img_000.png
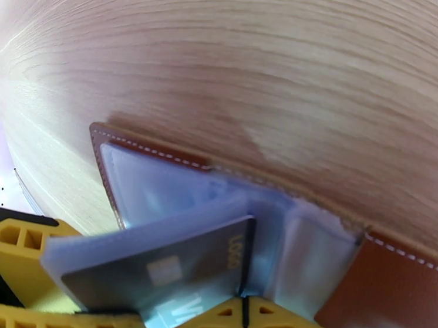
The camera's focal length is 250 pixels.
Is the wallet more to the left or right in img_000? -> Right
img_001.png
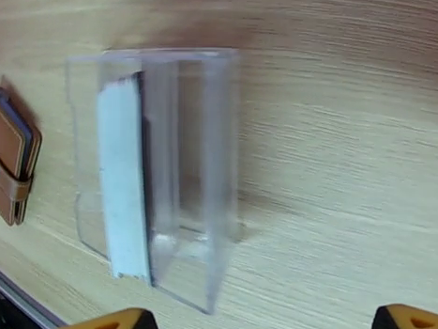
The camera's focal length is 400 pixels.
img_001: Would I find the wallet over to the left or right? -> Left
